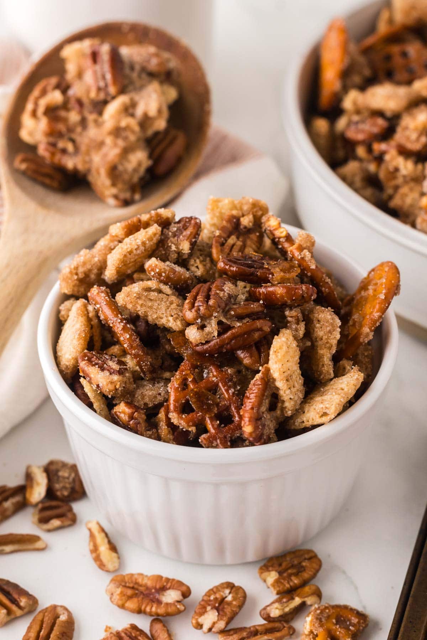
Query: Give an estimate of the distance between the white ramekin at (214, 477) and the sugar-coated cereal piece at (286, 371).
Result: 37mm
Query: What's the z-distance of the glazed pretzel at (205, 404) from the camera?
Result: 310mm
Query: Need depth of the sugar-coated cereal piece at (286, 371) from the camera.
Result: 306mm
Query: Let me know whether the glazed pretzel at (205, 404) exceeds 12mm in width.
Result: Yes
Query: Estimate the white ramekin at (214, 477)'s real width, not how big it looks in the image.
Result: 101mm
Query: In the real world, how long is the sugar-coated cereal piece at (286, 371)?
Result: 24mm
